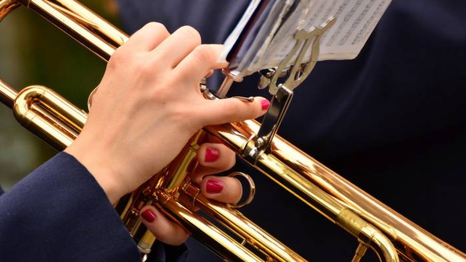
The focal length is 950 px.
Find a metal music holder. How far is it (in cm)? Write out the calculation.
Pixel: (285, 86)
Endpoints: (248, 157), (332, 17)
Apparent size = sqrt((332 - 248)^2 + (157 - 17)^2) = 163 px
Physical size ≈ 11.5 cm
Depth = focal length * physical size / apparent size = 950 * 11.5 / 163 = 67.0 cm
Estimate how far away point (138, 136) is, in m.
0.678
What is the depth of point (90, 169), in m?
0.676
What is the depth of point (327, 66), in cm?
83.7
